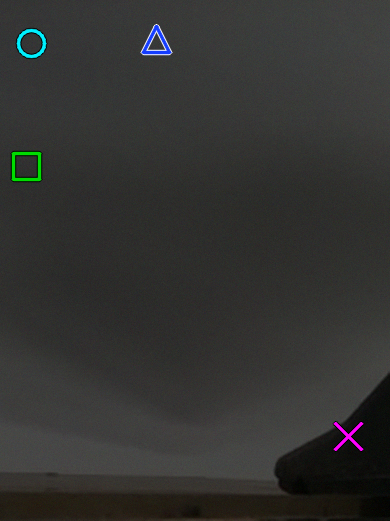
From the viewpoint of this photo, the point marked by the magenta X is 0.100m away.
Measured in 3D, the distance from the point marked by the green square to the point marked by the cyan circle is 0.062m.
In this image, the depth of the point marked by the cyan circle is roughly 0.477m.
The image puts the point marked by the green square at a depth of 0.496m.
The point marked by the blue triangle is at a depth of 0.467m.
